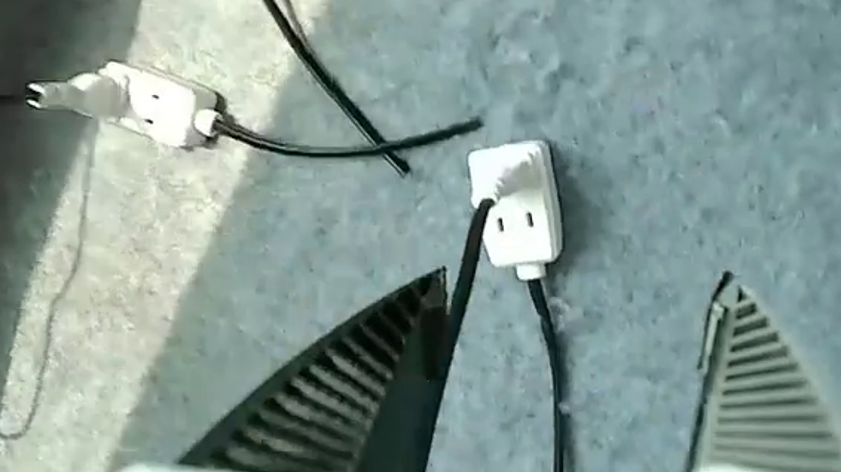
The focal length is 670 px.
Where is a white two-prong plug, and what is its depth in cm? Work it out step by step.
Pixel: (513, 174)
Endpoints: (506, 146), (529, 279)
Size in the image = sqrt((529 - 506)^2 + (279 - 146)^2) = 135 px
Physical size: about 5.5 cm
Depth = focal length * physical size / size in the image = 670 * 5.5 / 135 = 27.3 cm
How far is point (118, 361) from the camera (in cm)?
34.7
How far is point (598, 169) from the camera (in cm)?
26.9
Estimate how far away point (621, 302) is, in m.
0.272
